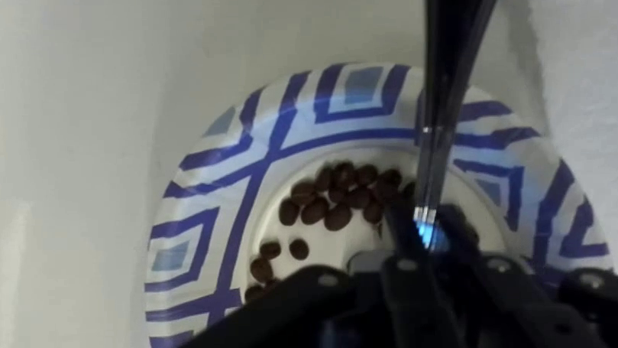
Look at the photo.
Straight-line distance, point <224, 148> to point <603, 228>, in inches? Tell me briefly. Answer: Somewhere around 5.0 inches.
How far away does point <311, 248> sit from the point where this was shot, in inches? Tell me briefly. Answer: Somewhere near 8.1 inches.
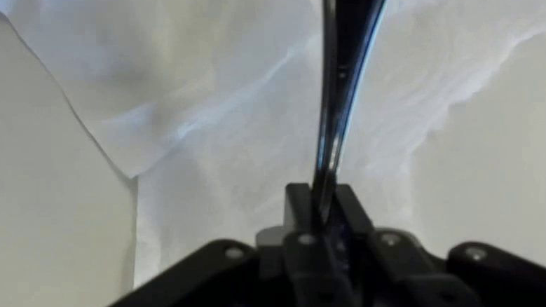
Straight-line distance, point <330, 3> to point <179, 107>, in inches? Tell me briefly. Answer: Somewhere around 5.0 inches.
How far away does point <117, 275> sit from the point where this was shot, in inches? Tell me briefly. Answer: Somewhere near 10.5 inches.
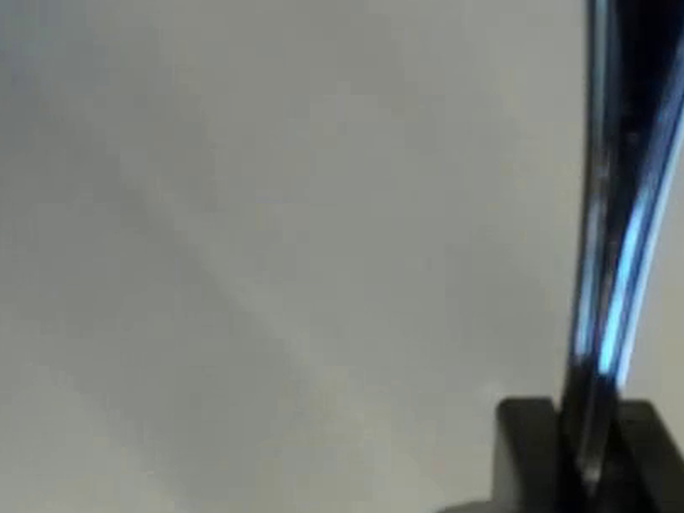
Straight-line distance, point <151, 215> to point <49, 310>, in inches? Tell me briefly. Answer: Somewhere around 1.4 inches.
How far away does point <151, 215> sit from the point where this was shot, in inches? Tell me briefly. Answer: Somewhere near 10.5 inches.
